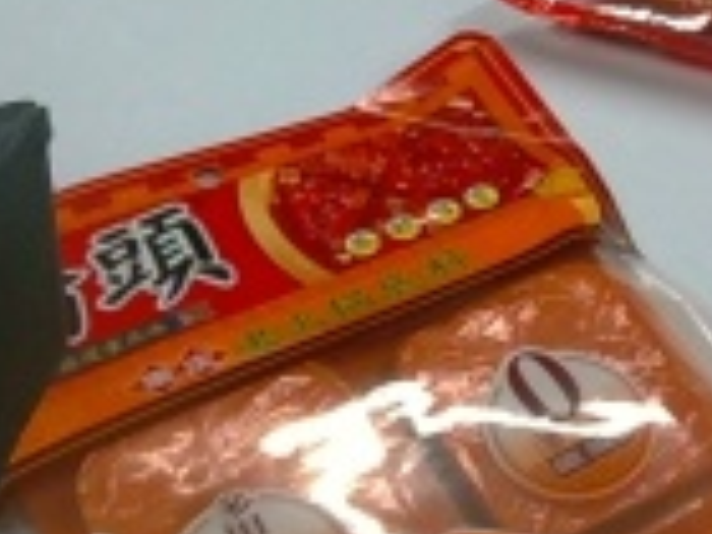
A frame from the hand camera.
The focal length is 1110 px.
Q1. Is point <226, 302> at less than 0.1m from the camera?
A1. no

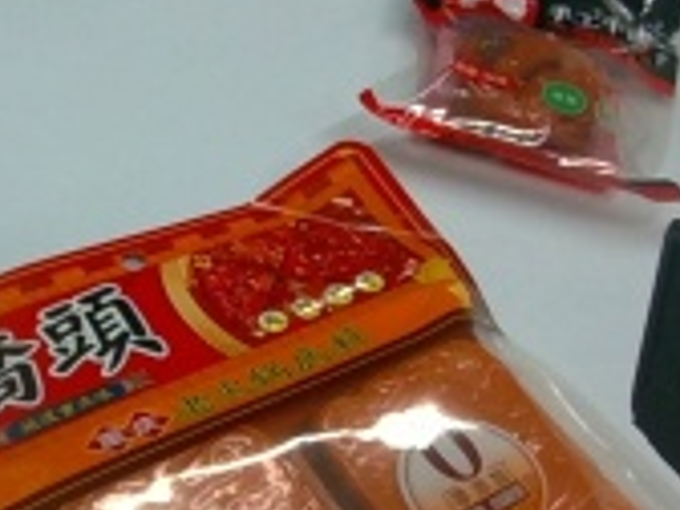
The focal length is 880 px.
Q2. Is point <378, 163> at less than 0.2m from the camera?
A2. no

